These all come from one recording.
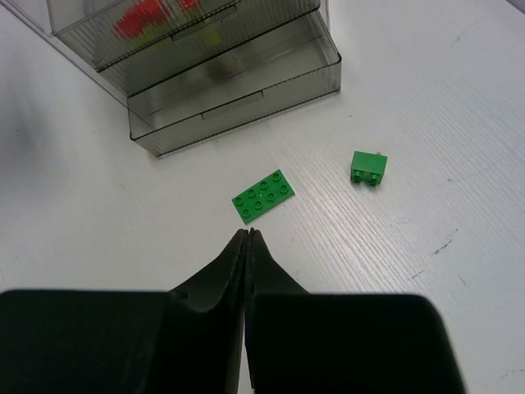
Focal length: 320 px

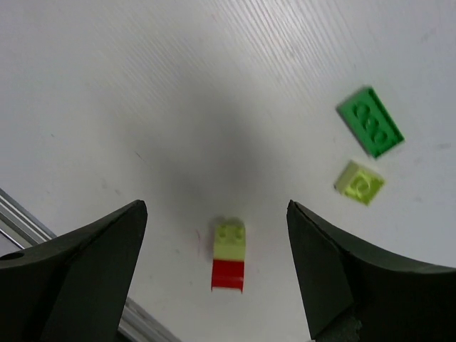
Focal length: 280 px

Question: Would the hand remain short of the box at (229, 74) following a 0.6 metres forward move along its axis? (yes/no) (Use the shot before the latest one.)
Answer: no

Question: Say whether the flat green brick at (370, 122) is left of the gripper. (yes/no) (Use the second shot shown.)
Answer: no

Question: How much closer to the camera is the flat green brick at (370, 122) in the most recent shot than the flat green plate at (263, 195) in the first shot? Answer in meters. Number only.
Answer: 0.093

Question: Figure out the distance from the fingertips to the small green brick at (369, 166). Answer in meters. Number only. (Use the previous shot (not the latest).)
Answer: 0.200

